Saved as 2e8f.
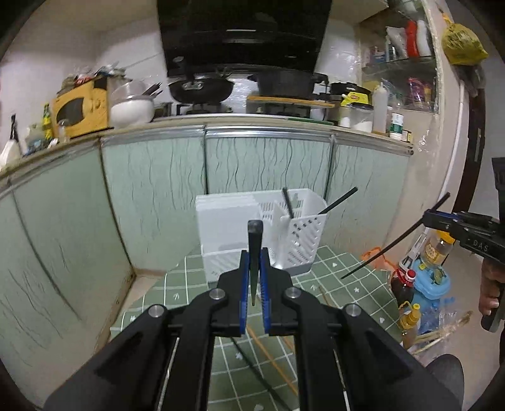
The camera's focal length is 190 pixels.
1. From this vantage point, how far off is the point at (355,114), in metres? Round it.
0.66
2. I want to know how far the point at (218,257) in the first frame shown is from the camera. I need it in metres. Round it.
0.33
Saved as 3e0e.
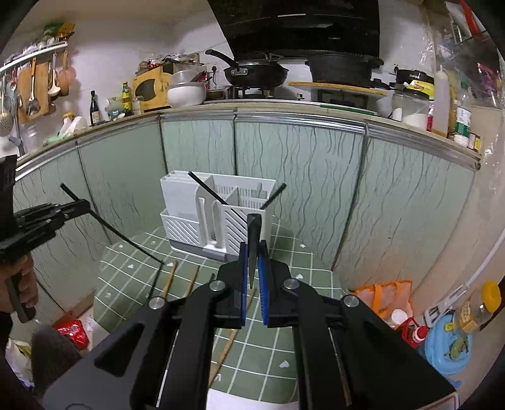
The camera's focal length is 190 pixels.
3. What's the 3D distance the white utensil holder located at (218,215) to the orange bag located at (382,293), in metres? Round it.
0.60
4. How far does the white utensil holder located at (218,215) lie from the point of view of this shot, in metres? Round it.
0.36
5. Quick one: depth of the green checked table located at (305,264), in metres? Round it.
0.42
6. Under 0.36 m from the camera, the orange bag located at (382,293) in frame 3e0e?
No.
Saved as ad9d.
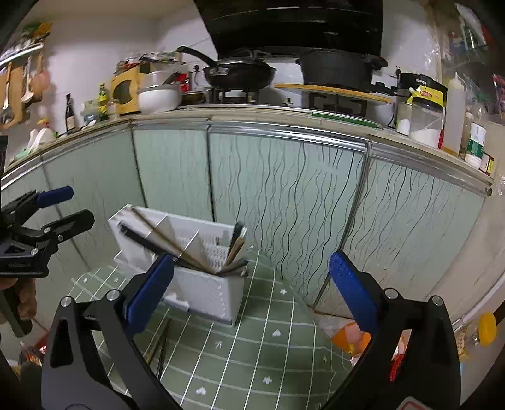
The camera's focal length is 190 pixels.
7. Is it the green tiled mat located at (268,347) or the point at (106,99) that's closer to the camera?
green tiled mat located at (268,347)
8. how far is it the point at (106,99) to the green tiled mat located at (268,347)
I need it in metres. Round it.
1.49
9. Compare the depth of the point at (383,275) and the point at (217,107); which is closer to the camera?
point at (383,275)
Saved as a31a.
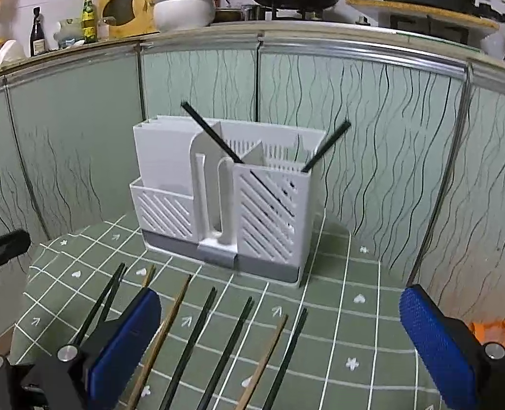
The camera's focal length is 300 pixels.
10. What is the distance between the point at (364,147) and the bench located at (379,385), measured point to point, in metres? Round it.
0.47
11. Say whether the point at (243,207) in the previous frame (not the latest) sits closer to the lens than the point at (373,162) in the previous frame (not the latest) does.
No.
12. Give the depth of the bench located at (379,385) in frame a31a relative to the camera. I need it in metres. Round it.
0.24
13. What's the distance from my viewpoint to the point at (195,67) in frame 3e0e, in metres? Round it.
1.04
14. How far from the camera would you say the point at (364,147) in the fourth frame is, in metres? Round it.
0.58
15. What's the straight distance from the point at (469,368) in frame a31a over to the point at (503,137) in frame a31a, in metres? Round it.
0.54
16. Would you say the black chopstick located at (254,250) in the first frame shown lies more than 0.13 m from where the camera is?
No.
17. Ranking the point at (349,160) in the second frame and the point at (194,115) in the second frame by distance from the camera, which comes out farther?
point at (194,115) in the second frame
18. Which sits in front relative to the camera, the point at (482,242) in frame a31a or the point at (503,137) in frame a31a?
point at (503,137) in frame a31a
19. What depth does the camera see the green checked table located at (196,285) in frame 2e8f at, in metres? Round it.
0.39
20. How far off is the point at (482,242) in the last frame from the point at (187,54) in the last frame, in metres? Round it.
0.86
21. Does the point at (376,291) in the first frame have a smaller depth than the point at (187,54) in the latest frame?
Yes.
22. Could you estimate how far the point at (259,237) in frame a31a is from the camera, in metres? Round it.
0.34
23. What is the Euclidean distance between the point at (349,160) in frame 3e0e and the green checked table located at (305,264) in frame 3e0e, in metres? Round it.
0.34
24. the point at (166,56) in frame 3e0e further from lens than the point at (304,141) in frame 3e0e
Yes.
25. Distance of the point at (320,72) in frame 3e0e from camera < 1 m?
Yes.
